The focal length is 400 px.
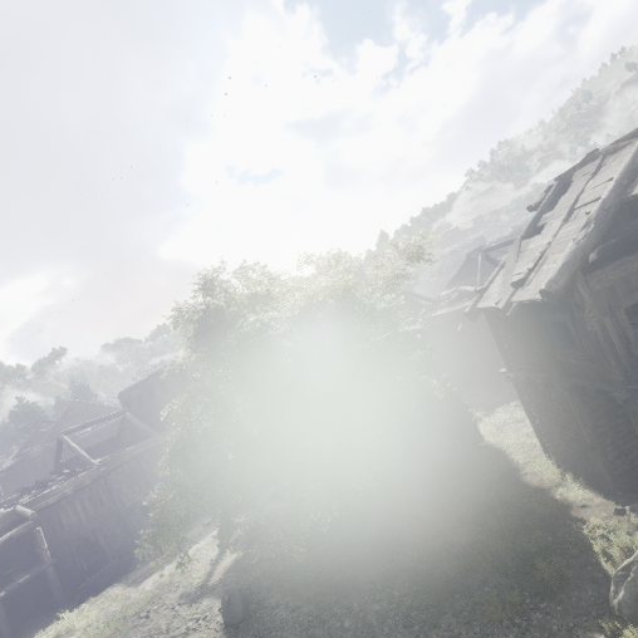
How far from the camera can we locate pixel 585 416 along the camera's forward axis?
1269cm

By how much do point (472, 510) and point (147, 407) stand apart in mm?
29690

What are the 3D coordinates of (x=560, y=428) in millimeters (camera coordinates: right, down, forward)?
(8180, 3699, 13970)

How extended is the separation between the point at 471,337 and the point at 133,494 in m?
26.3

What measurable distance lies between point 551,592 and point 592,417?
5232mm

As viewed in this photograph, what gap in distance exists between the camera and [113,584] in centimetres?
2123

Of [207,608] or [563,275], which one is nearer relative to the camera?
[563,275]

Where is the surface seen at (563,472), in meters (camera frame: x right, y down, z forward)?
(8.66, 5.44, 14.71)

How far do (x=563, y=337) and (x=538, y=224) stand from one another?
4925mm

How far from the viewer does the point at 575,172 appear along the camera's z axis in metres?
14.5

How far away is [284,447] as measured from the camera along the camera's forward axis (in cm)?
1275

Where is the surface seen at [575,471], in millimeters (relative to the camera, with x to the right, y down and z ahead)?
(8775, 5195, 14182)

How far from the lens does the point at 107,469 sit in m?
27.1

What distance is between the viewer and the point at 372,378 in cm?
1291

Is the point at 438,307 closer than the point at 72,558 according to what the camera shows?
No

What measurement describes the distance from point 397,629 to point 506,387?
19.2 meters

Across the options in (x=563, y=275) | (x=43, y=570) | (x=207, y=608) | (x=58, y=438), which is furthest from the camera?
(x=58, y=438)

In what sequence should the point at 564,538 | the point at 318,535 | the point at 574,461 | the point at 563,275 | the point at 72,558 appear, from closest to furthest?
the point at 563,275
the point at 564,538
the point at 574,461
the point at 318,535
the point at 72,558

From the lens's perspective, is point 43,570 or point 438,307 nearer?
point 43,570

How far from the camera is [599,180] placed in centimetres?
1229

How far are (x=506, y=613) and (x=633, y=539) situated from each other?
3775mm

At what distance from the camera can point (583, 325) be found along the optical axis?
36.1ft

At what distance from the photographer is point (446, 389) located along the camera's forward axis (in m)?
20.5
